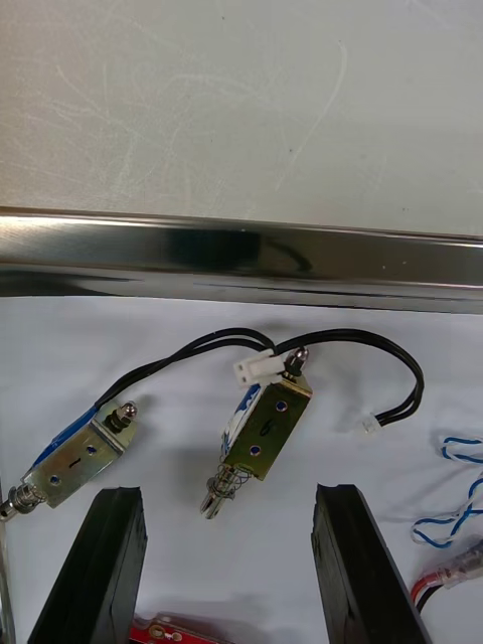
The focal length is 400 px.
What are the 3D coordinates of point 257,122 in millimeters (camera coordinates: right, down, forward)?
(7, -52, 107)

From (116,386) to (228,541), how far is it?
0.068m

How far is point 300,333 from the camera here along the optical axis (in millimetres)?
119

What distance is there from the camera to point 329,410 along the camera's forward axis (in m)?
0.126

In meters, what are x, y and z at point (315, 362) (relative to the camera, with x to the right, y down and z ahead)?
(0.026, 0.016, 0.122)

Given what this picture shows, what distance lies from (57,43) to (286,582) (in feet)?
0.600

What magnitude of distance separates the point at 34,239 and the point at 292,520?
0.390ft

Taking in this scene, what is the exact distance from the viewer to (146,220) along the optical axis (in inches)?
3.31

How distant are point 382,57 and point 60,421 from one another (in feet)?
0.457

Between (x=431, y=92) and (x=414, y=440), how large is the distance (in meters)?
0.106

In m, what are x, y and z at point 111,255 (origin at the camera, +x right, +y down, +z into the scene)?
(-0.026, -0.012, 0.085)

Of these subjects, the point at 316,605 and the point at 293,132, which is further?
the point at 316,605

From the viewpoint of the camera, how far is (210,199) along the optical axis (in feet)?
0.365

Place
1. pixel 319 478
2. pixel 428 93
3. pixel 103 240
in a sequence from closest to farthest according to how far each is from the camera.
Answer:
pixel 103 240 → pixel 428 93 → pixel 319 478

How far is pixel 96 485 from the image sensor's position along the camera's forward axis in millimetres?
127

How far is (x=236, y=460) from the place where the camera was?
11.5 centimetres

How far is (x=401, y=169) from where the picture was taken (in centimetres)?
11.2

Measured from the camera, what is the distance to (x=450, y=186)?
114 millimetres

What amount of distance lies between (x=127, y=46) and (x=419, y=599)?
0.204m

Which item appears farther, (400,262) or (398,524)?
(398,524)

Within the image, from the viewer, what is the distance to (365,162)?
0.365ft

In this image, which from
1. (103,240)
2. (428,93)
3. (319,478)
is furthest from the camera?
(319,478)

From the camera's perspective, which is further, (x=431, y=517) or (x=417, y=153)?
(x=431, y=517)
